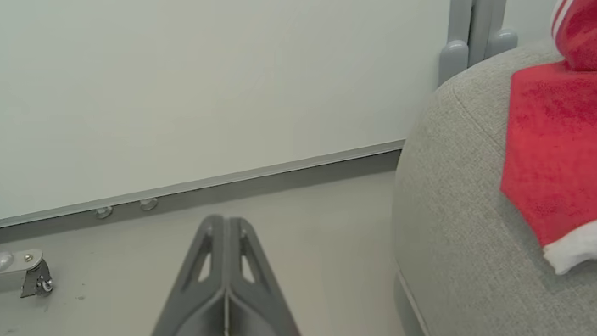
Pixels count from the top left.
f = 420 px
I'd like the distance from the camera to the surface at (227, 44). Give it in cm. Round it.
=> Roughly 61 cm.
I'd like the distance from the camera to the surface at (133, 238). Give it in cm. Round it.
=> Roughly 75 cm.
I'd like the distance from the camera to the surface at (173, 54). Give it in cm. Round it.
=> Roughly 60 cm.
